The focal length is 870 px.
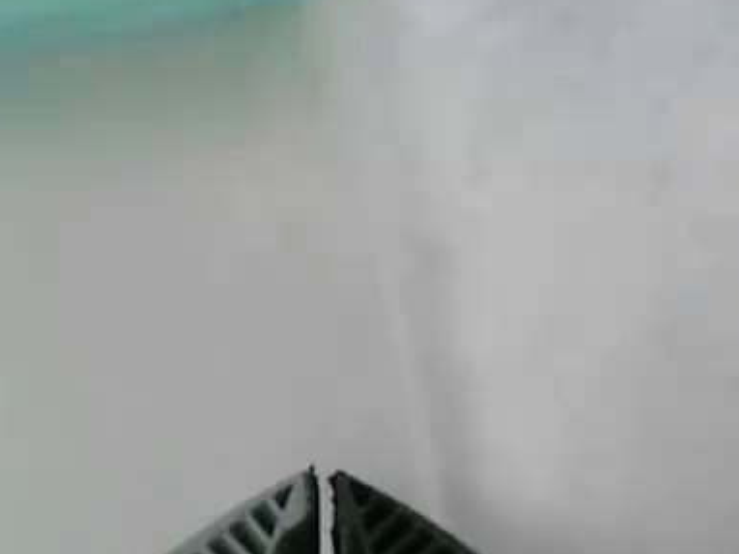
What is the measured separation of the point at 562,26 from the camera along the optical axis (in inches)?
4.80

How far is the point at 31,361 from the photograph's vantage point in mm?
149

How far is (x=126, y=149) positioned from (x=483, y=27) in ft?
0.184

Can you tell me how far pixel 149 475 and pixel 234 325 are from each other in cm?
3.5

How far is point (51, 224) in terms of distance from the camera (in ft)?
0.461

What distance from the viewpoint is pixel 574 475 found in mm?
148

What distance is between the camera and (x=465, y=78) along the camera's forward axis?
12.6cm

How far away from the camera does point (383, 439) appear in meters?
0.148

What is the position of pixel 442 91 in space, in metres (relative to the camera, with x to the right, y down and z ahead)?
(0.010, -0.026, 0.127)

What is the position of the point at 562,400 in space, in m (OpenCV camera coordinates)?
(0.032, 0.020, 0.143)

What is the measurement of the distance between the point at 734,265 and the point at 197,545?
0.088 metres

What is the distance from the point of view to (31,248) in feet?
0.467

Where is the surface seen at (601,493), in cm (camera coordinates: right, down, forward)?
(4.0, 3.7, 14.9)

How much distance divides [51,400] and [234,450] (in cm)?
3.3

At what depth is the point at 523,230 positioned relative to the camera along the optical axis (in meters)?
0.133

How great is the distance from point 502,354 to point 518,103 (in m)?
0.040

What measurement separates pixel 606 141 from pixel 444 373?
0.044 meters

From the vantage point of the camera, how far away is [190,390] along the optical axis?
14.8cm
